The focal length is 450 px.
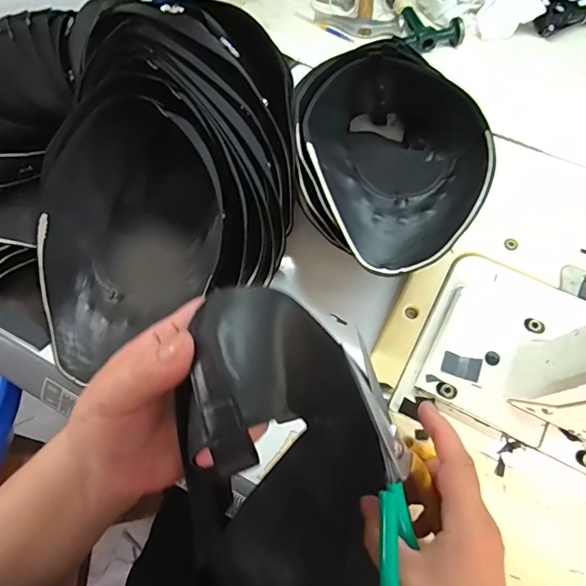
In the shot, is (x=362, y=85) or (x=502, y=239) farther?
(x=362, y=85)

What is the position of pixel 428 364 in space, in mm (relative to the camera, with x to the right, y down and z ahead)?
(114, 60, 376)

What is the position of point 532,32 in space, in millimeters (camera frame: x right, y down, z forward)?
(383, -417, 718)

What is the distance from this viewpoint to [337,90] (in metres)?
0.467

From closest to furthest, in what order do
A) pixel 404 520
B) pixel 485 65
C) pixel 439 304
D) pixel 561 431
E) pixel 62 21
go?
pixel 404 520 < pixel 561 431 < pixel 439 304 < pixel 62 21 < pixel 485 65

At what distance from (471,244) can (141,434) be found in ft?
1.094

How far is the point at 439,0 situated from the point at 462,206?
52.0 cm

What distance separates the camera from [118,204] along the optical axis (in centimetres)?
40.9

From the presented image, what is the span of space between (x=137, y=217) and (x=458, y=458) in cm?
32.7

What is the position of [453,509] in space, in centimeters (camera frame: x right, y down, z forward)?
(8.8, 11.9, 24.6)

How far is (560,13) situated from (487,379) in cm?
63.7

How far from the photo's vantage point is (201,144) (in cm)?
36.0

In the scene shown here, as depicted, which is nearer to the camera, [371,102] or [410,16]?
[371,102]

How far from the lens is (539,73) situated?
68.9cm

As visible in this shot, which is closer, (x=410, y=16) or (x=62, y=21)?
(x=62, y=21)

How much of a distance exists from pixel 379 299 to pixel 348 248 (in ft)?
0.238

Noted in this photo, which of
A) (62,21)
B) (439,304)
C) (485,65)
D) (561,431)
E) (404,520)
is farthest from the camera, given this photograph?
(485,65)

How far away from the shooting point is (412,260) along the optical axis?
0.365 m

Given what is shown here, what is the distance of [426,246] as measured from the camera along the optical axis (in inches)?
14.41

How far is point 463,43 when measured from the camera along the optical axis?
704 mm

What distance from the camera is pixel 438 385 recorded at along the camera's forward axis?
0.367 meters

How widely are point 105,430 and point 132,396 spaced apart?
0.091 ft

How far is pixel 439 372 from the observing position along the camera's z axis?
370 mm
